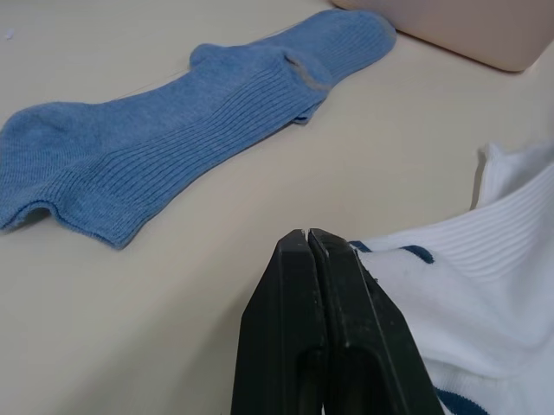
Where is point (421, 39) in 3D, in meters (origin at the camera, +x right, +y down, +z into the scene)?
(0.143, -0.165, 0.334)

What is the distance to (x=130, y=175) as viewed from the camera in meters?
0.164

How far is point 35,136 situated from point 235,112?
0.102m

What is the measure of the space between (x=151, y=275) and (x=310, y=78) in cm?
16.9

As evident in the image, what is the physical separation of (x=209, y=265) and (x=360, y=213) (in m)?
0.080

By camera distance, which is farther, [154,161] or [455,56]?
[455,56]

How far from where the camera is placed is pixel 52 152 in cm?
16.2

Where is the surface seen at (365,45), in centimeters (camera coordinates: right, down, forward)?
(7.6, -13.8, 29.0)

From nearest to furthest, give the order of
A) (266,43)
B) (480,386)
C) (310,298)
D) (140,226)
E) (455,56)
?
1. (310,298)
2. (480,386)
3. (140,226)
4. (266,43)
5. (455,56)

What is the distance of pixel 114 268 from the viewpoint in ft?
0.450

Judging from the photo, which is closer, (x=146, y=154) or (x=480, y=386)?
(x=480, y=386)

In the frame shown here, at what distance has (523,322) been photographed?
13.4 centimetres

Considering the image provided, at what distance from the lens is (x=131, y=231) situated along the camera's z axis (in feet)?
0.480

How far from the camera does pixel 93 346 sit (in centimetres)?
11.8

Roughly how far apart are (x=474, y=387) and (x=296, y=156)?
0.135 meters

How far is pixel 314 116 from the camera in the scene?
0.740ft

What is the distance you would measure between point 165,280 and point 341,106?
0.544 feet

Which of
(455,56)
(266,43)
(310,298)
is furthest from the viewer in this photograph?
(455,56)

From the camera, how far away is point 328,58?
0.263 meters

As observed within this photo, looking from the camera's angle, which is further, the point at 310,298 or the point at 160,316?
the point at 160,316

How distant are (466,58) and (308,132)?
0.217 metres

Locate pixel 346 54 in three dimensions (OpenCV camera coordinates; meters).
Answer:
(0.056, -0.123, 0.274)

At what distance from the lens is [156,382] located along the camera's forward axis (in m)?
0.113
